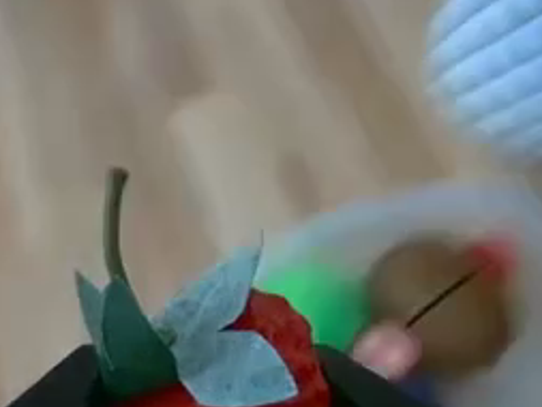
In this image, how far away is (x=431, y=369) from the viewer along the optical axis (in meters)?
0.307

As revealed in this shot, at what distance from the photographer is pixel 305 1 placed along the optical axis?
1.481 feet

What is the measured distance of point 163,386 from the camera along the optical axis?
0.087 metres

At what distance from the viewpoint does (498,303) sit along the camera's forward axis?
312mm

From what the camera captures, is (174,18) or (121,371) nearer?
(121,371)

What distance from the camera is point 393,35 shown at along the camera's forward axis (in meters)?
0.439

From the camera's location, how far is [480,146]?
0.400 meters

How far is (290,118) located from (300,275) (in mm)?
126

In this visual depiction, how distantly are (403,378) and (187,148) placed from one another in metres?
0.176

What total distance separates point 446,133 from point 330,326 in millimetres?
152

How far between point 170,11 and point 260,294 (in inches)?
14.74

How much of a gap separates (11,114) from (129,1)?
0.359ft

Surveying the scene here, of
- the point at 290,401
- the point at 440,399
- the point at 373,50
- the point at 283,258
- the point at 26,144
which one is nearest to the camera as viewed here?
the point at 290,401

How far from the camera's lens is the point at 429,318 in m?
0.304

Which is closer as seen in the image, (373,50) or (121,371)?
(121,371)

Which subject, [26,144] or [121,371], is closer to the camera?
[121,371]

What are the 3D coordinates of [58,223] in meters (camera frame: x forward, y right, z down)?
(0.372, -0.117, 0.011)

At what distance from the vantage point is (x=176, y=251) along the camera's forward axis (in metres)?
0.365

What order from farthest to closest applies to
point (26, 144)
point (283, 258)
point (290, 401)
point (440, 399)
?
point (26, 144), point (283, 258), point (440, 399), point (290, 401)

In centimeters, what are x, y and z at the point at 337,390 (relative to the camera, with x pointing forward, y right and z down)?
(9.1, 0.8, 2.4)

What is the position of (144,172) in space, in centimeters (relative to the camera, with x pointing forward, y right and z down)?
(39.0, -7.2, -1.8)

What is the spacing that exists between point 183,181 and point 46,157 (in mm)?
83

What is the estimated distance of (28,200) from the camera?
0.379 m
